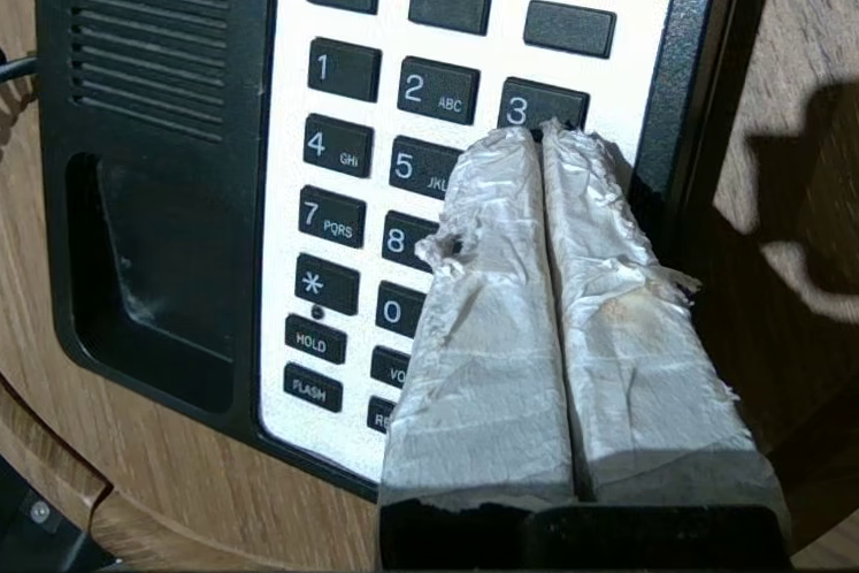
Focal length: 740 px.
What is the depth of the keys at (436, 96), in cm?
13.5
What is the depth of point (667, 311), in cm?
8.8
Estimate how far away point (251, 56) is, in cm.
15.2
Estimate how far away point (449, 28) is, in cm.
13.3
